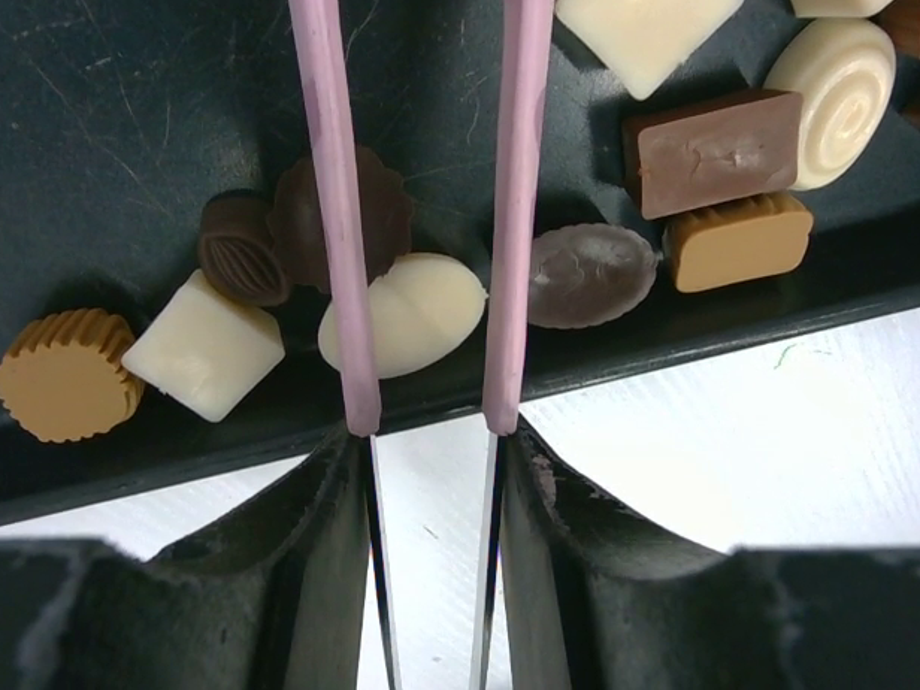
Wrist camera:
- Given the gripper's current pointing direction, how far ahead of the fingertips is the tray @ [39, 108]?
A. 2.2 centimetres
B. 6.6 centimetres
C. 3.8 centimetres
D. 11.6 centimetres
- C.
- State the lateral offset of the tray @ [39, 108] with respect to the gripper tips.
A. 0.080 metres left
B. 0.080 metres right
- A.
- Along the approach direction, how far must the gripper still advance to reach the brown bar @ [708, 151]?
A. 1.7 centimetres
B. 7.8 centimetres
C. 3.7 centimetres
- C.
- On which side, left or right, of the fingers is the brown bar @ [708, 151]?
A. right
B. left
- A.
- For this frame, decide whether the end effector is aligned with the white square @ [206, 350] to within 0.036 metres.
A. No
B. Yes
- A.
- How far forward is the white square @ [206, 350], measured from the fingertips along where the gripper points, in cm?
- 0.9 centimetres
